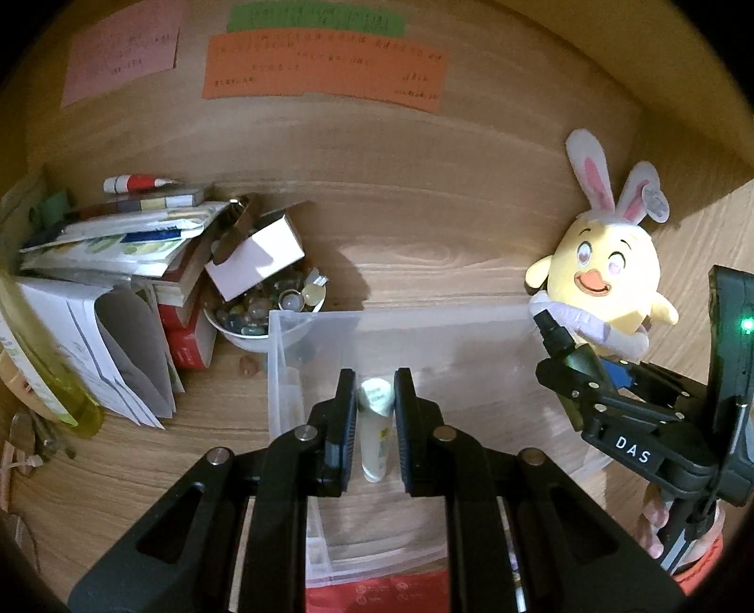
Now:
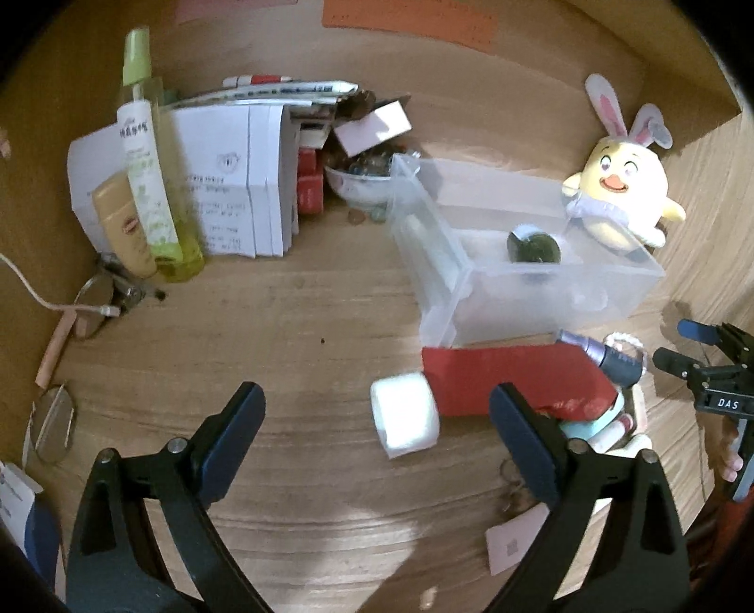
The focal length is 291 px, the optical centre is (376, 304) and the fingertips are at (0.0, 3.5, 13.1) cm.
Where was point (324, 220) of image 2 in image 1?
[213, 371]
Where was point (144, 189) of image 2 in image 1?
[23, 369]
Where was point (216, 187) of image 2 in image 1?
[82, 365]
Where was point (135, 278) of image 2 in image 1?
[52, 425]
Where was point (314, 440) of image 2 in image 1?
out of view
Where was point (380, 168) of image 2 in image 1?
[261, 320]
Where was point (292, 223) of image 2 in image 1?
[173, 385]
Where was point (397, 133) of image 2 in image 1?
[286, 264]
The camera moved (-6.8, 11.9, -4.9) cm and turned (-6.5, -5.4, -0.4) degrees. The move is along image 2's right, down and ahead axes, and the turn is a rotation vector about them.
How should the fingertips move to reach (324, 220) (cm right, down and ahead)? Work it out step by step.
Same point in image 1: (213, 371)
Lens distortion: too large to triangulate
Estimated depth ≈ 29.6 cm
Right of the camera ≈ -5.5 cm
Down from the camera ≈ -9.0 cm
From the fingertips = (right, down, depth) − fingertips = (-5.5, -9.0, 29.6) − (0.0, 3.5, 13.1) = (-5.5, -12.5, 16.5) cm
If I closed now, would that point be between the fingertips? no
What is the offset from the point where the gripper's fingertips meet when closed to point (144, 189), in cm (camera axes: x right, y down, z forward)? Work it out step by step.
Same point in image 1: (23, 369)
Lens distortion: too large to triangulate
Estimated depth ≈ 15.1 cm
Right of the camera ≈ -17.2 cm
Down from the camera ≈ -8.5 cm
From the fingertips = (right, down, depth) − fingertips = (-17.2, -8.5, 15.1) − (0.0, 3.5, 13.1) = (-17.2, -12.0, 2.0) cm
If I closed now, would that point be between the fingertips? no
